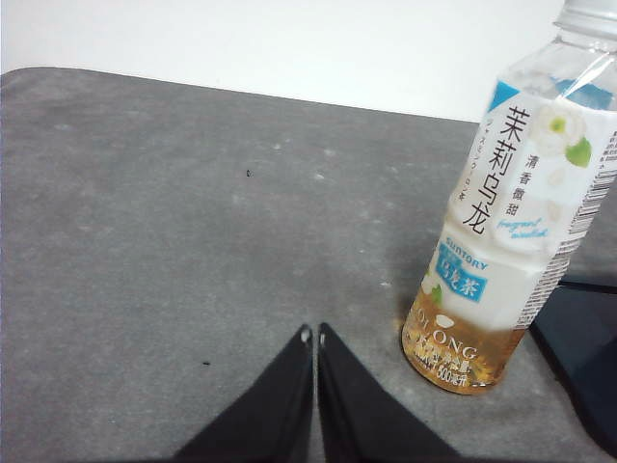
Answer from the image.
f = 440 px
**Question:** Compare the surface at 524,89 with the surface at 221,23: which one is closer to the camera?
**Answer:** surface at 524,89

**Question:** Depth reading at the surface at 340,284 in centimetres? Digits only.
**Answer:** 33

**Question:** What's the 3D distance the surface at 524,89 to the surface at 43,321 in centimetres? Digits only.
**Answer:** 28

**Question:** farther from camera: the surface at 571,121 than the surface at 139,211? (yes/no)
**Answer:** No

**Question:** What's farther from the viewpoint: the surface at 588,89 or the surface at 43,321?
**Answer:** surface at 43,321

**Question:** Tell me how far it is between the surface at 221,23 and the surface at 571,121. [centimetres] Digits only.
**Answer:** 59

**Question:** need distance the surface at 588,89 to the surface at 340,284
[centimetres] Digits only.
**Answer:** 21

